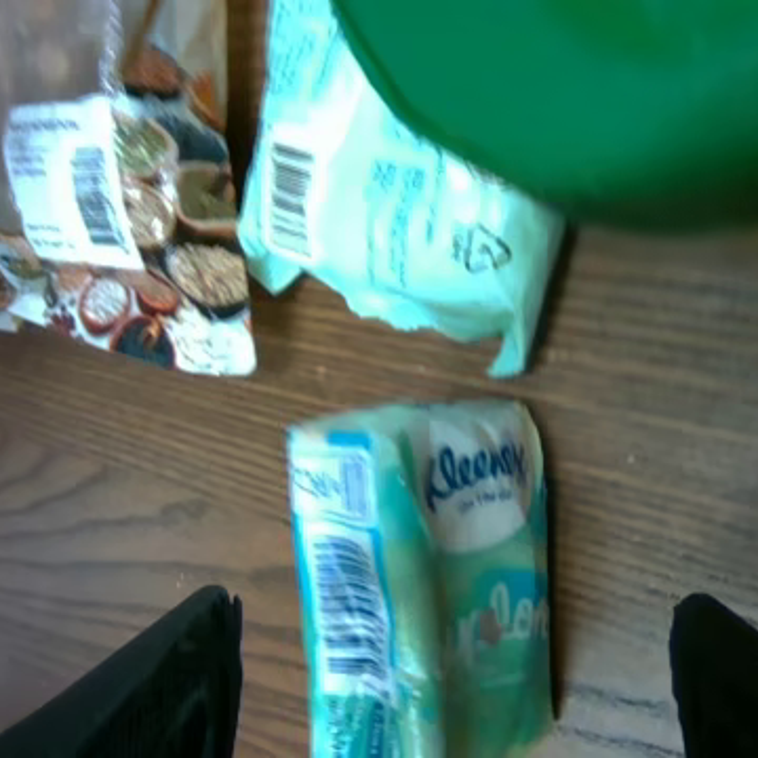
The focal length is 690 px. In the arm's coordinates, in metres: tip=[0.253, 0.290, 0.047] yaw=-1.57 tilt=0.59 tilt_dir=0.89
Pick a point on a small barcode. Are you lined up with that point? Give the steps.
Small barcode: pixel (350, 607)
Going straight down, the gripper lands at: (598, 524)
Offset right in the image ≈ -0.027 m
Offset up in the image ≈ -0.005 m
Image right, in the arm's axes = (cos(yaw), sin(yaw)) = (cos(-1.57), sin(-1.57)) = (0.001, -1.000)
Image up, in the arm's axes = (-sin(yaw), cos(yaw)) = (1.000, 0.001)
Move = offset right × image right + offset up × image up = -0.027 × (0.001, -1.000) + (-0.005) × (1.000, 0.001) = (-0.005, 0.027) m
Target = tip + move = (0.253, 0.290) + (-0.005, 0.027) = (0.248, 0.317) m
Length of the move = √((-0.005)² + 0.027²) = 0.027 m
Lined up (within 0.02 m)? 0.027 ≥ 0.02, so no
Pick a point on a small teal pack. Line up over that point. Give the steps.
Small teal pack: pixel (417, 476)
Going straight down, the gripper lands at: (598, 524)
Offset right in the image ≈ -0.018 m
Offset up in the image ≈ 0.017 m
Image right, in the arm's axes = (cos(yaw), sin(yaw)) = (cos(-1.57), sin(-1.57)) = (0.001, -1.000)
Image up, in the arm's axes = (-sin(yaw), cos(yaw)) = (1.000, 0.001)
Move = offset right × image right + offset up × image up = -0.018 × (0.001, -1.000) + 0.017 × (1.000, 0.001) = (0.017, 0.018) m
Target = tip + move = (0.253, 0.290) + (0.017, 0.018) = (0.270, 0.308) m
Length of the move = √(0.017² + 0.018²) = 0.025 m
Already lined up (within 0.02 m)? 0.025 ≥ 0.02, so no
